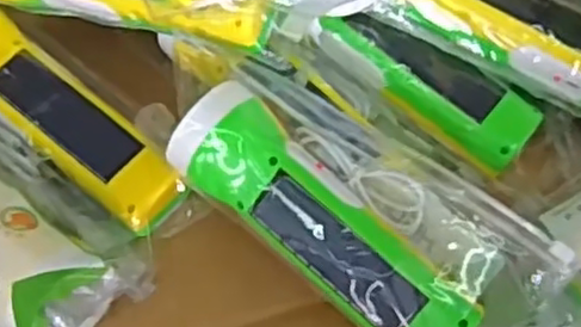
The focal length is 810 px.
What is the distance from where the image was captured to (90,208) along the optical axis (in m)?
0.439

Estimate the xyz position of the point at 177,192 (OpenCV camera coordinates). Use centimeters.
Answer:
(-5.8, 1.5, 41.7)

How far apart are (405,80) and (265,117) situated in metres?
0.082

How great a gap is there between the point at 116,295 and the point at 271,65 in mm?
139

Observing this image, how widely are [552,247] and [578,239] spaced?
2.5 cm

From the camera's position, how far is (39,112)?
1.414 feet

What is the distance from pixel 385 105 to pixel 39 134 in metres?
0.183

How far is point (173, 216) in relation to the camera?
0.422 m

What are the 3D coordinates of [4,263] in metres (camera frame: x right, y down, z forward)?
(-0.130, 0.046, 0.373)

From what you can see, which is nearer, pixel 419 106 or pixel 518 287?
pixel 518 287

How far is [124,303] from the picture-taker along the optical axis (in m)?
0.408

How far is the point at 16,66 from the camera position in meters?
0.442

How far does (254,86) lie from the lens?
0.408 m

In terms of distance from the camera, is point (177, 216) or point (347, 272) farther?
point (177, 216)

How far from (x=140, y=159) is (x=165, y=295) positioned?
7.1 centimetres

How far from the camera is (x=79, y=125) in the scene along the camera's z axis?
16.81 inches

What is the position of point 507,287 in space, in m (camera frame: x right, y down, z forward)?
(0.099, 0.056, 0.362)

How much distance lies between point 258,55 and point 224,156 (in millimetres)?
57

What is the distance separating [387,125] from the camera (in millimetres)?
436

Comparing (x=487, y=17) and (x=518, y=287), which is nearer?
(x=518, y=287)

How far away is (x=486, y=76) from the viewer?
432 millimetres
